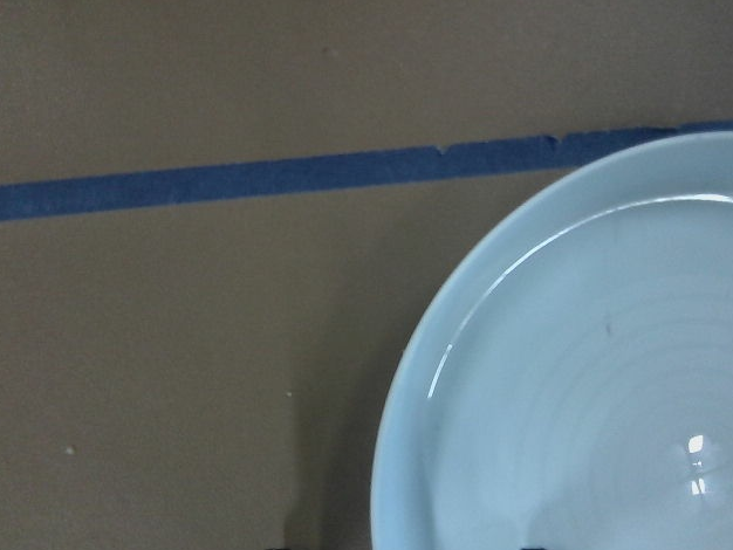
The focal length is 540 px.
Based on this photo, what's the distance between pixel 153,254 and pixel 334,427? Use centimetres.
7.0
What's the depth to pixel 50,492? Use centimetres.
15.0
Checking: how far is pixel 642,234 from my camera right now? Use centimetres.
15.1
